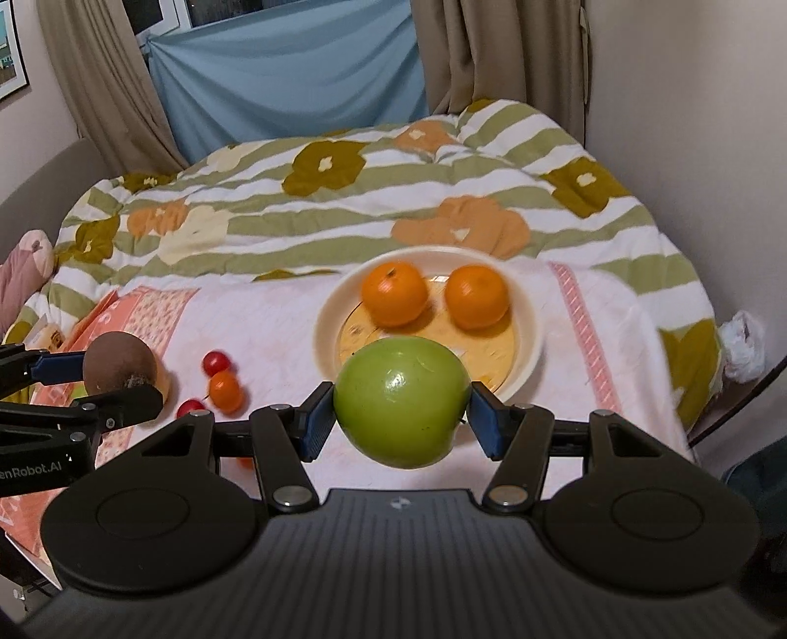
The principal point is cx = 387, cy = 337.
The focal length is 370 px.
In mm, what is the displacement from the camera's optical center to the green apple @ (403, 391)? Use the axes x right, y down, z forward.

(2, 28, 114)

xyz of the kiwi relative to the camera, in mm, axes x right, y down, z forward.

(-144, 30, 147)

